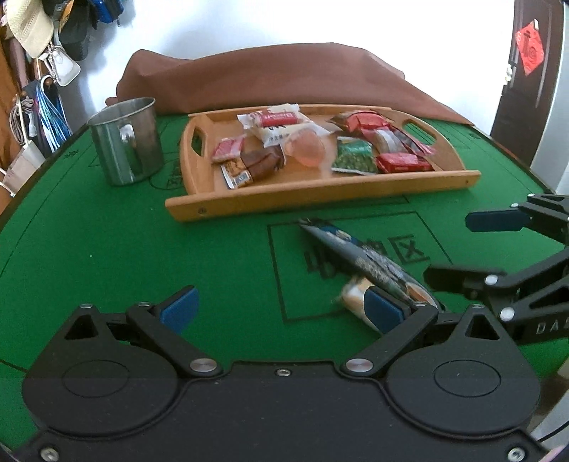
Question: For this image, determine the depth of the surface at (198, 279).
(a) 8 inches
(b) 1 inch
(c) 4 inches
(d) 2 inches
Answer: (a)

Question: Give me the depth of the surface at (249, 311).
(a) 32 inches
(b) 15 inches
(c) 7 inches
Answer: (c)

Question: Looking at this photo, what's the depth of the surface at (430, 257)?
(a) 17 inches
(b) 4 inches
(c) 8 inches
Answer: (c)

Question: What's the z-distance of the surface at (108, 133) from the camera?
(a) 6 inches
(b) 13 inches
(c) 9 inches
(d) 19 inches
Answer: (c)

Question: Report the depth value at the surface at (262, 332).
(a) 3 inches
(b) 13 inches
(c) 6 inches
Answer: (c)

